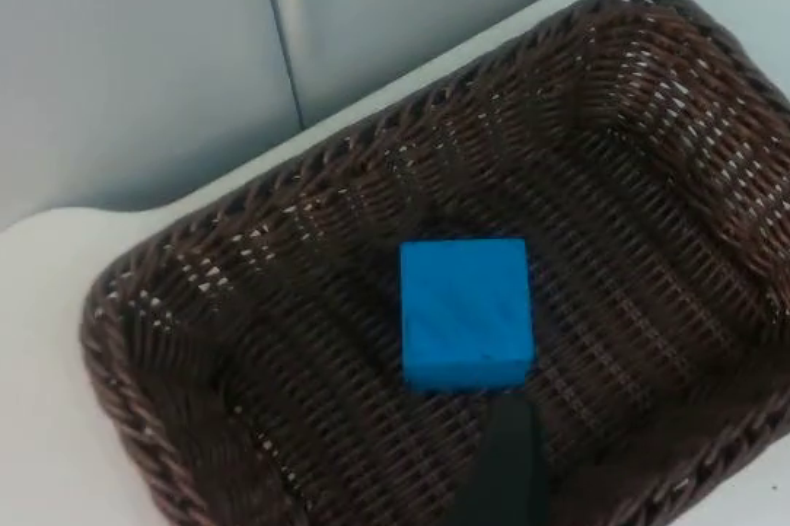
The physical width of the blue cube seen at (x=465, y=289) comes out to 4.8 cm.
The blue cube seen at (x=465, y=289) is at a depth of 34.1 cm.
